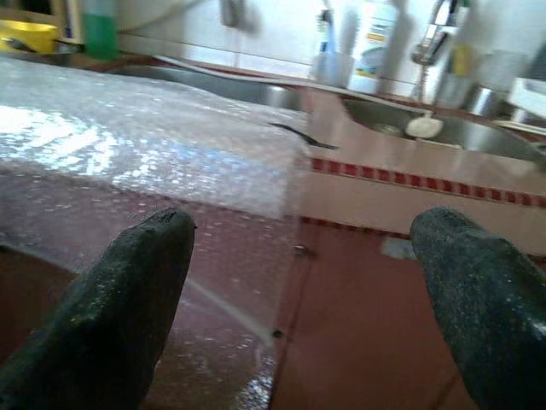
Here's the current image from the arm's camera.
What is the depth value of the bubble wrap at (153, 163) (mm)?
371 mm
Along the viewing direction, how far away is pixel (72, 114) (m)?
0.375 m
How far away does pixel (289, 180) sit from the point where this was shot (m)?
0.372 m
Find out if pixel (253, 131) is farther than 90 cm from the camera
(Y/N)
N
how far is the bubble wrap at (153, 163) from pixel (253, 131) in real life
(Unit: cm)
11.8 cm
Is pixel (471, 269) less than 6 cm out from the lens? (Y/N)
N
